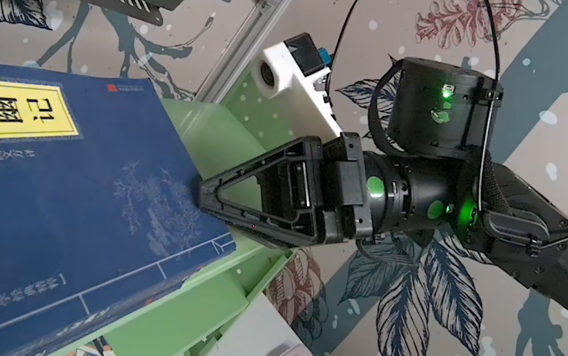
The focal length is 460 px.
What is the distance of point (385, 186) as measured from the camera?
34.6 centimetres

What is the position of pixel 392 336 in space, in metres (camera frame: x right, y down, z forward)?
(0.187, 0.254, 0.875)

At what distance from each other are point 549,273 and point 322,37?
24.42 inches

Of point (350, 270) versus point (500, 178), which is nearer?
point (500, 178)

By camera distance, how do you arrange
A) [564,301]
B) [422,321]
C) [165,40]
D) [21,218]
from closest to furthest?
1. [21,218]
2. [564,301]
3. [165,40]
4. [422,321]

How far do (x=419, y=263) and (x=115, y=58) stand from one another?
1.994 feet

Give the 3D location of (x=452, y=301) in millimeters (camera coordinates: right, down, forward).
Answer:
(276, 186, 823)

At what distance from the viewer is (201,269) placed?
293 mm

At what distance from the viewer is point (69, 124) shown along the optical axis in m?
0.256

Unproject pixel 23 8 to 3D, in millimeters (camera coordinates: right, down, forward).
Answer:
(-335, -203, 560)

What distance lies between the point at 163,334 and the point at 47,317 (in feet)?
1.002

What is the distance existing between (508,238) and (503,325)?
20.39 inches

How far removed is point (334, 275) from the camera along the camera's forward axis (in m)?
0.914

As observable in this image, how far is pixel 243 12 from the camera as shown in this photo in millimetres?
893

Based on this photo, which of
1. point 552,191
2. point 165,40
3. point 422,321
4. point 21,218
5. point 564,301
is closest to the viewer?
point 21,218

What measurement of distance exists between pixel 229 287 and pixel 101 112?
1.257 feet

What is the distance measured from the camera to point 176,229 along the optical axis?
0.912ft

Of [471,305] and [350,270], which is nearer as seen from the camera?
[471,305]

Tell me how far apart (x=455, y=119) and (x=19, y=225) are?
0.921 feet

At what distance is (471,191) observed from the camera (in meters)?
0.362

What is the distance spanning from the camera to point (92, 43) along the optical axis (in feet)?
2.250

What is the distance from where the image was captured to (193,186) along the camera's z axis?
1.026 feet
